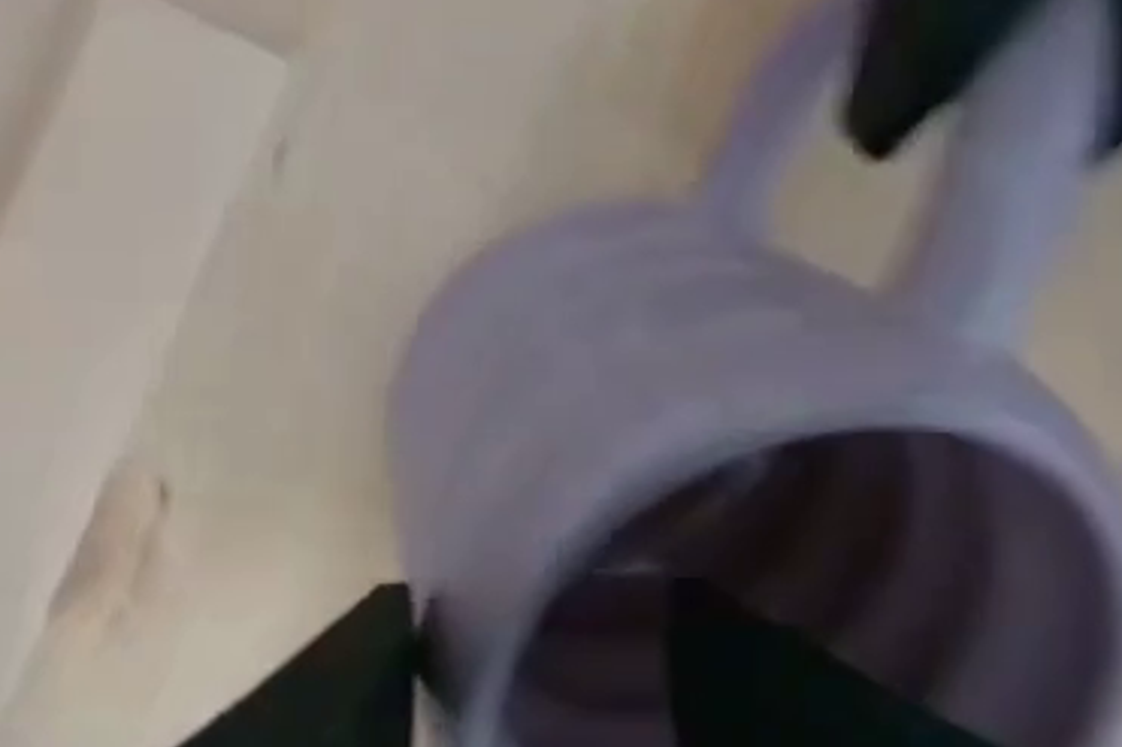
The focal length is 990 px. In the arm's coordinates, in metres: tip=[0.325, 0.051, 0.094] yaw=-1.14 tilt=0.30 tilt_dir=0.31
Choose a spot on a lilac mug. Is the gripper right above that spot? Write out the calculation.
Lilac mug: pixel (745, 364)
Going straight down, the gripper lands at: (491, 506)
Error right in the image ≈ 0.016 m
Error up in the image ≈ 0.028 m
Image right, in the arm's axes = (cos(yaw), sin(yaw)) = (cos(-1.14), sin(-1.14)) = (0.418, -0.909)
Image up, in the arm's axes = (-sin(yaw), cos(yaw)) = (0.909, 0.418)
Move = error right × image right + error up × image up = 0.016 × (0.418, -0.909) + 0.028 × (0.909, 0.418) = (0.032, -0.003) m
New position = tip + move = (0.325, 0.051) + (0.032, -0.003) = (0.357, 0.048) m
Length of the move = √(0.032² + (-0.003)²) = 0.032 m
Lined up (within 0.02 m)? 0.032 ≥ 0.02, so no
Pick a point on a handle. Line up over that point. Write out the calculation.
Handle: pixel (1005, 198)
Going straight down, the gripper lands at: (491, 506)
Error right in the image ≈ 0.043 m
Error up in the image ≈ 0.044 m
Image right, in the arm's axes = (cos(yaw), sin(yaw)) = (cos(-1.14), sin(-1.14)) = (0.418, -0.909)
Image up, in the arm's axes = (-sin(yaw), cos(yaw)) = (0.909, 0.418)
Move = error right × image right + error up × image up = 0.043 × (0.418, -0.909) + 0.044 × (0.909, 0.418) = (0.058, -0.021) m
New position = tip + move = (0.325, 0.051) + (0.058, -0.021) = (0.383, 0.030) m
Length of the move = √(0.058² + (-0.021)²) = 0.062 m
Lined up to begin with (within 0.02 m)? 0.062 ≥ 0.02, so no
